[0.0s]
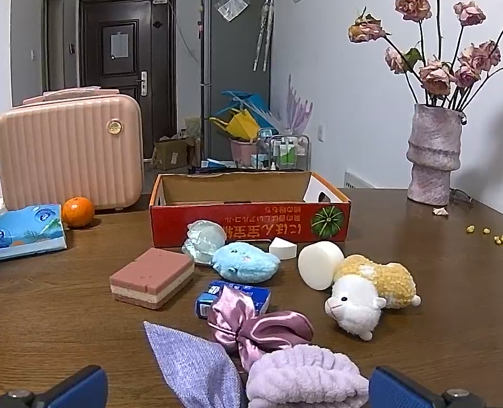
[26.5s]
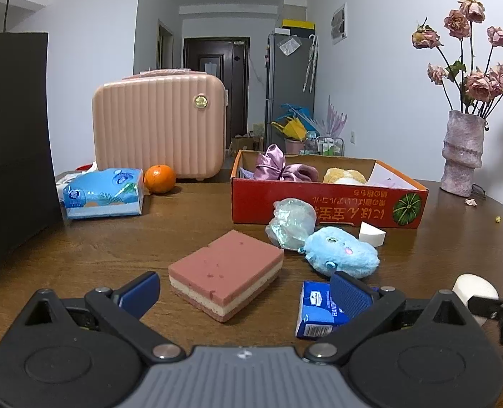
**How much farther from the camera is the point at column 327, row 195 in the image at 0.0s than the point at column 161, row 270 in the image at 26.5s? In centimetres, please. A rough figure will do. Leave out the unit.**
50

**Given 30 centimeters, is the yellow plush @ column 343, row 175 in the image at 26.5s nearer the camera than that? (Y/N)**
N

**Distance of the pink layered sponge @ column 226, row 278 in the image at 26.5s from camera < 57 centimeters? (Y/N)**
Y

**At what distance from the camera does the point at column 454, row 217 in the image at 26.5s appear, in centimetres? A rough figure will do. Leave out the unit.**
46

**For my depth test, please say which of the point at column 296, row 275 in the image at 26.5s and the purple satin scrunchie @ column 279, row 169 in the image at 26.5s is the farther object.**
purple satin scrunchie @ column 279, row 169 in the image at 26.5s

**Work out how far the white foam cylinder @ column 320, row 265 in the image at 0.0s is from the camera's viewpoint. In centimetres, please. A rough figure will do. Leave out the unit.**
52

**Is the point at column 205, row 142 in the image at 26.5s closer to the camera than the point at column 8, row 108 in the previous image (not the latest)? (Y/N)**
Y

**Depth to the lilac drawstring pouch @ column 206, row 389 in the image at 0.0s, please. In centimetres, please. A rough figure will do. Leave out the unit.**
29

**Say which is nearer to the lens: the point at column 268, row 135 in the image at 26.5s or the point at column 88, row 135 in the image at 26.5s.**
point at column 88, row 135 in the image at 26.5s

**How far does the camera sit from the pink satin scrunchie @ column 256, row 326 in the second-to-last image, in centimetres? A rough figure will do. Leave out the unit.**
36

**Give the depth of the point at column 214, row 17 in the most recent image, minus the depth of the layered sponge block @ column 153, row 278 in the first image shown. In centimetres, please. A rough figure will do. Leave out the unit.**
342

